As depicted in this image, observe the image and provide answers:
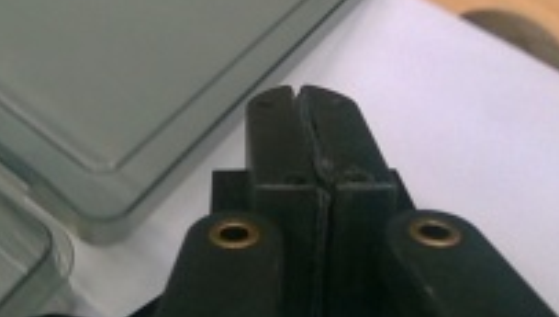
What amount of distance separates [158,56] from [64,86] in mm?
28

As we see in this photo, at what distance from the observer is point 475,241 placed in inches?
2.78

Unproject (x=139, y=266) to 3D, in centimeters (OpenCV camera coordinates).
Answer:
(-3.5, 2.6, 14.9)

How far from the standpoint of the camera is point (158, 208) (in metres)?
0.155

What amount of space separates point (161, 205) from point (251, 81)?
4.5 cm

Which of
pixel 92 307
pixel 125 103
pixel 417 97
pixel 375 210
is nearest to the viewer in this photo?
pixel 375 210

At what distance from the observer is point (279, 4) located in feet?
0.623

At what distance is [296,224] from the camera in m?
0.079

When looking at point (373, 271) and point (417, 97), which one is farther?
point (417, 97)

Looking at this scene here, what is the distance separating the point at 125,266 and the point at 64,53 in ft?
0.214

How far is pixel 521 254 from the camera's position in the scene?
0.165 m

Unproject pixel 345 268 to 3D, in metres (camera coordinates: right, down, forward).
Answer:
(0.009, 0.014, 0.081)

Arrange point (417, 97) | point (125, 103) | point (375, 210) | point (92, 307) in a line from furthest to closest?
point (417, 97) > point (125, 103) > point (92, 307) > point (375, 210)

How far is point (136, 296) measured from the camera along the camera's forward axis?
145 millimetres

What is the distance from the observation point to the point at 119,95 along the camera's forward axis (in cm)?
16.5

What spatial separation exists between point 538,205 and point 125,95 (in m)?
0.119

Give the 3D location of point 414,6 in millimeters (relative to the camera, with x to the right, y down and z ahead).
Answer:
(45, -51, 201)

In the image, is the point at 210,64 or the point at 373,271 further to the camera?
the point at 210,64

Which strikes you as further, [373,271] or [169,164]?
[169,164]

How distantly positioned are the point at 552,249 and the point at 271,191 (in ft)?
0.382

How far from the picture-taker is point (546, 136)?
18.4cm

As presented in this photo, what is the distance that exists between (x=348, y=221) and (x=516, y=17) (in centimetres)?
18.5

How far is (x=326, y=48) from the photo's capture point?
189 millimetres
